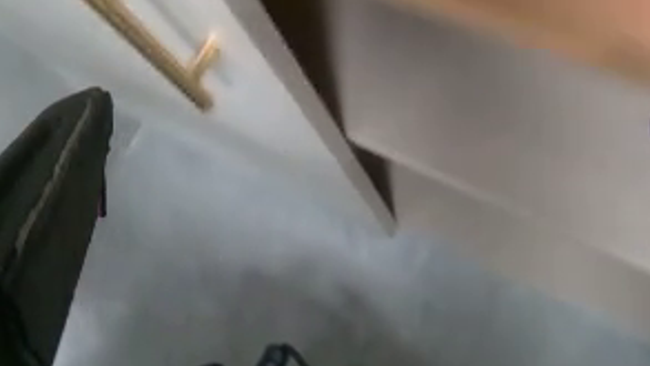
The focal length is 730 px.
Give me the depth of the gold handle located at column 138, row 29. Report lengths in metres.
0.317
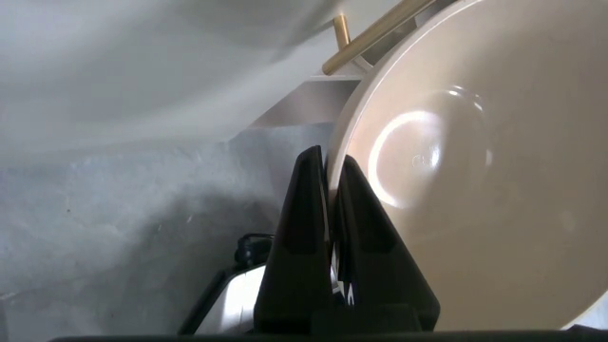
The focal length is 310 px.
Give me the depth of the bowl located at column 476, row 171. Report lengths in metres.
0.172
